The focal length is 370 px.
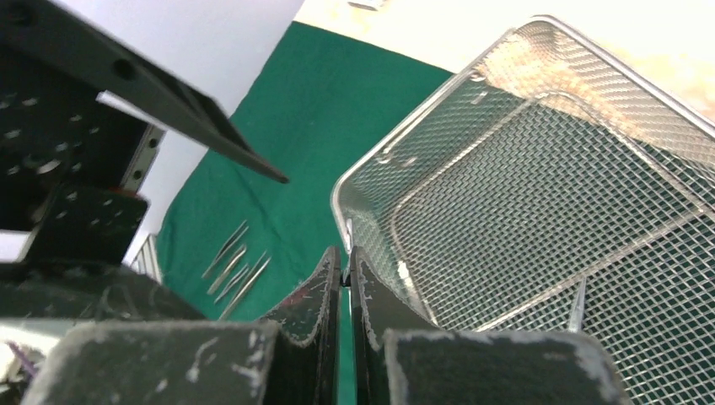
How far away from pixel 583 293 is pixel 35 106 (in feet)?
1.10

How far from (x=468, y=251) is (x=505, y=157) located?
9.5 cm

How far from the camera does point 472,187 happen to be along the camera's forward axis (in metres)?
0.35

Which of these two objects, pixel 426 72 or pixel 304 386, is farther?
pixel 426 72

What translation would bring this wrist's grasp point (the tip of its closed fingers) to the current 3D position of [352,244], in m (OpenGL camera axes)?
(-0.001, -0.017, -0.195)

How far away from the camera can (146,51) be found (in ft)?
2.27

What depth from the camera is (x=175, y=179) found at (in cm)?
83.9

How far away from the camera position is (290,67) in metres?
0.69

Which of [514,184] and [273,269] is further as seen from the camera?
[273,269]

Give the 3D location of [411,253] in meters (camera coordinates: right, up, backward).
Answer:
(0.055, -0.049, -0.372)

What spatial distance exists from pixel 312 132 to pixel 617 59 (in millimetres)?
406

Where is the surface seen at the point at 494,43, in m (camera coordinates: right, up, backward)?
(0.116, 0.137, -0.308)

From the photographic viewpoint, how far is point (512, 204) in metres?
0.32

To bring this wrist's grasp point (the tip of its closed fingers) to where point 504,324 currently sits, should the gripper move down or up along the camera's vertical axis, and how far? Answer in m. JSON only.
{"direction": "down", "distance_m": 0.075}

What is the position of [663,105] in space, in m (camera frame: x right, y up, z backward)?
(0.184, 0.060, -0.216)

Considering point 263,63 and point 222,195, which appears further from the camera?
point 263,63

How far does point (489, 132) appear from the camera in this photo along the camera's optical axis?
0.36 m

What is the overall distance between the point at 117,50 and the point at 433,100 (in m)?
0.25

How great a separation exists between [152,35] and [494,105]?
2.148 ft

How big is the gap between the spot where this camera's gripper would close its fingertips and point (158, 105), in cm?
10.3

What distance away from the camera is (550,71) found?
33.1cm

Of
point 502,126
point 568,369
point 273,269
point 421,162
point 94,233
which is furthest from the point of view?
point 273,269

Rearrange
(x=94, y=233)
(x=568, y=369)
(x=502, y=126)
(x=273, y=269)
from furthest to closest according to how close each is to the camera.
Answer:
(x=273, y=269) → (x=502, y=126) → (x=94, y=233) → (x=568, y=369)

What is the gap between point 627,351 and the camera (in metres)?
0.24

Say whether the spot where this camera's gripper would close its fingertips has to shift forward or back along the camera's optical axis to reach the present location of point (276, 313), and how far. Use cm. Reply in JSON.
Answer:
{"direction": "back", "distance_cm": 6.8}

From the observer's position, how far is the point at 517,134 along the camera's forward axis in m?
0.34

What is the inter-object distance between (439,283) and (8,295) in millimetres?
294
